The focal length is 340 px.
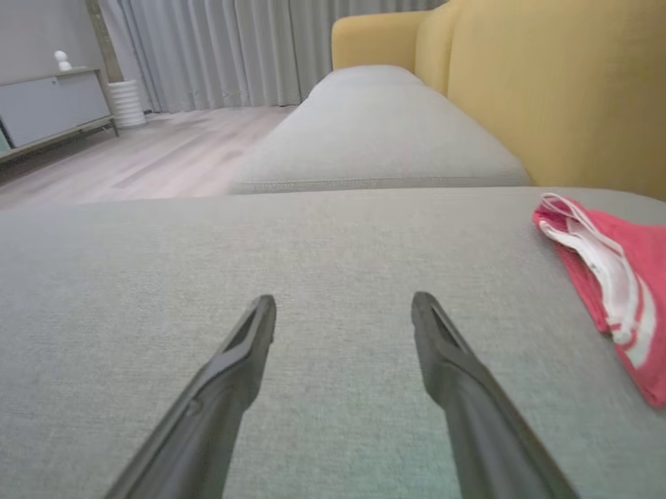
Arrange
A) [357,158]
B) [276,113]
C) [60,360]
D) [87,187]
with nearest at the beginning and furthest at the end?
1. [60,360]
2. [357,158]
3. [87,187]
4. [276,113]

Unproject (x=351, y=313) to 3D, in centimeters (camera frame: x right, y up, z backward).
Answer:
(1.2, -4.2, -22.0)

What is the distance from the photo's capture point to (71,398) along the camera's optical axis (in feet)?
0.596

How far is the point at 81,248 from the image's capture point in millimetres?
326

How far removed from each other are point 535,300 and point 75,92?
311.3 centimetres

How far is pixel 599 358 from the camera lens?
18.1cm

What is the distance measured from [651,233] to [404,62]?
2687 mm

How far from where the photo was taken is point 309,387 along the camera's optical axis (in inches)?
6.98

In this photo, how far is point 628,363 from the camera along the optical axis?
168mm

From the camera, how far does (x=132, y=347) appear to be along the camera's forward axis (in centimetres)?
20.8

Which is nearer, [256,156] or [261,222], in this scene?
[261,222]

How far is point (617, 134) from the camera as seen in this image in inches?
19.04

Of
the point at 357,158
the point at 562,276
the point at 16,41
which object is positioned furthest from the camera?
the point at 16,41

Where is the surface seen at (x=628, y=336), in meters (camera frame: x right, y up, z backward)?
(0.149, -0.044, -0.163)

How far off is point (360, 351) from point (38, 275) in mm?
289

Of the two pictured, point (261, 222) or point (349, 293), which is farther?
point (261, 222)

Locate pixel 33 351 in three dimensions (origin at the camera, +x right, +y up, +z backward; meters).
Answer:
(-0.193, -0.065, -0.213)

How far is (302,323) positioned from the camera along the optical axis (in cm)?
21.6

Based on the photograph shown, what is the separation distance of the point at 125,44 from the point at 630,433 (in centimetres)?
431.4

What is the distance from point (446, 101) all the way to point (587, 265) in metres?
0.973

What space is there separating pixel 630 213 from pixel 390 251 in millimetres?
277

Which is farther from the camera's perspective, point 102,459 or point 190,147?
point 190,147

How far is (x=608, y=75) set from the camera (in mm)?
465
